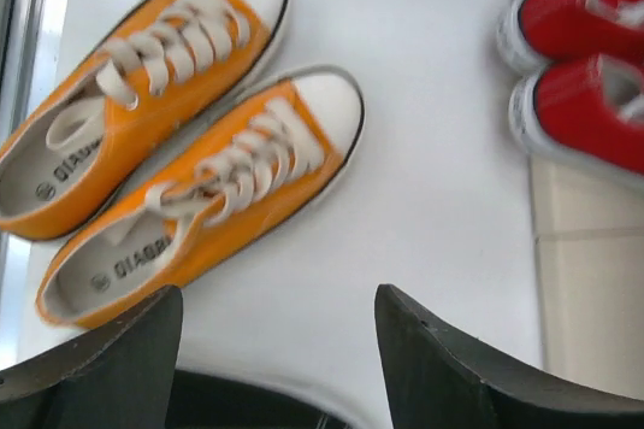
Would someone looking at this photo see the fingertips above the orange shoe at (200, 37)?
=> no
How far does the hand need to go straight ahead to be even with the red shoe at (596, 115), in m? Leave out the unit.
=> 0.183
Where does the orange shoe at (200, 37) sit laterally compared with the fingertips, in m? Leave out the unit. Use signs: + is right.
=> -0.049
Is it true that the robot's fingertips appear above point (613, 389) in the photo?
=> yes
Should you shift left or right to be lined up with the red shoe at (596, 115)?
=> right
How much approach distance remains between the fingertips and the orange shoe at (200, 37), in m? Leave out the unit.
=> 0.189
